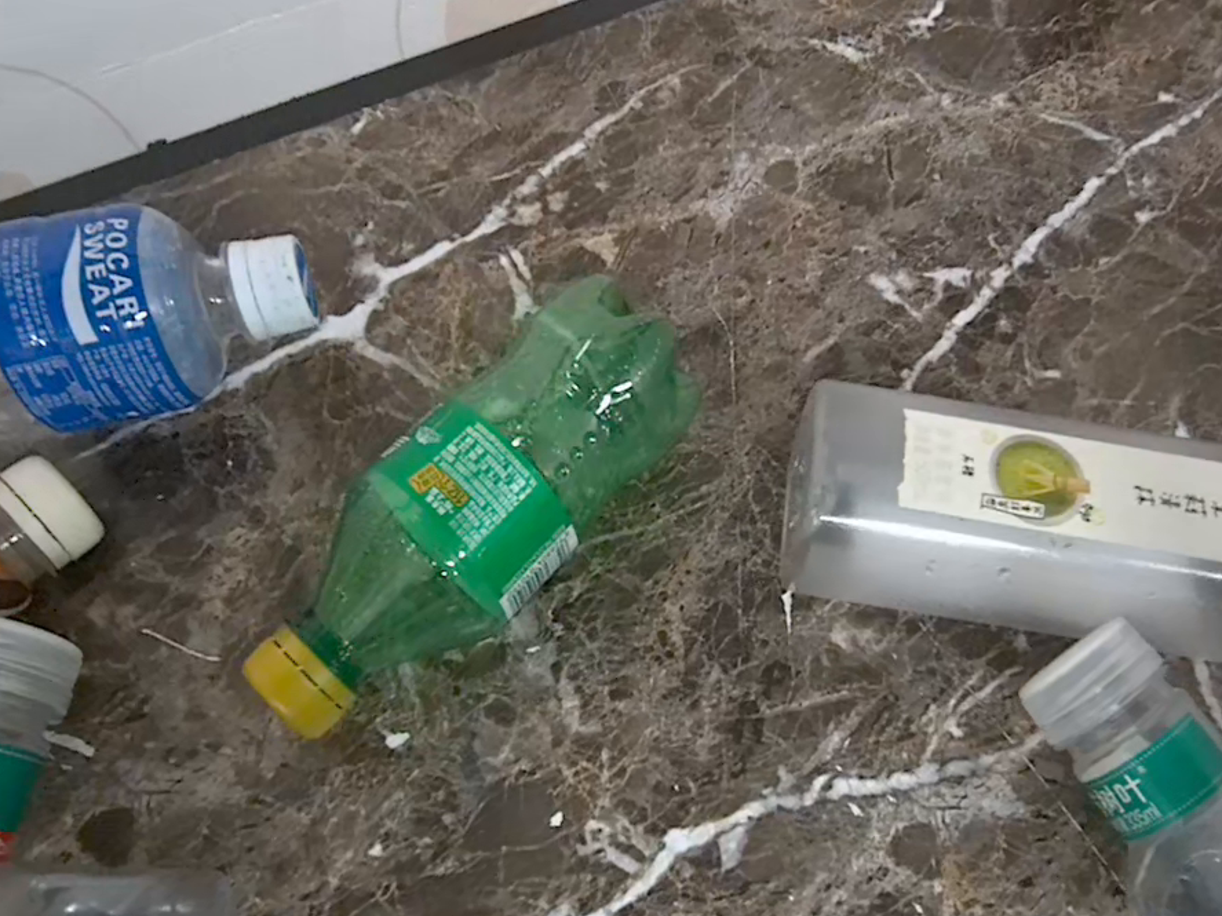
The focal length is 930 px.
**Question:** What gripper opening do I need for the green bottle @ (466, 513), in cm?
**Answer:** I'd say 5.7 cm.

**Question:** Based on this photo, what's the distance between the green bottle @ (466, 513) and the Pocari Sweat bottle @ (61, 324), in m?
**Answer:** Somewhere around 0.138 m.

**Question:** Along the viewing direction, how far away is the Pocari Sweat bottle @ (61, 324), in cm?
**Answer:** I'd say 27.9 cm.

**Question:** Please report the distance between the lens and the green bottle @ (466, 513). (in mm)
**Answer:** I'd estimate 264 mm.

